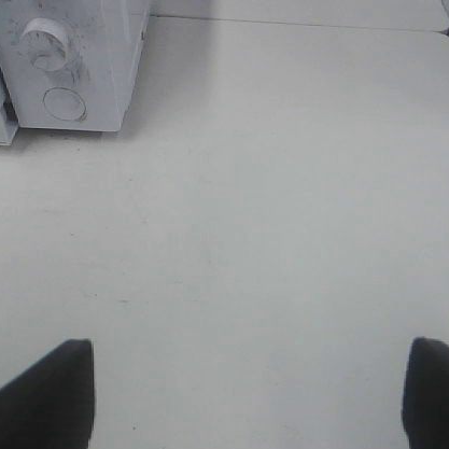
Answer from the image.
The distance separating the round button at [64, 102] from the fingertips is 426 millimetres.
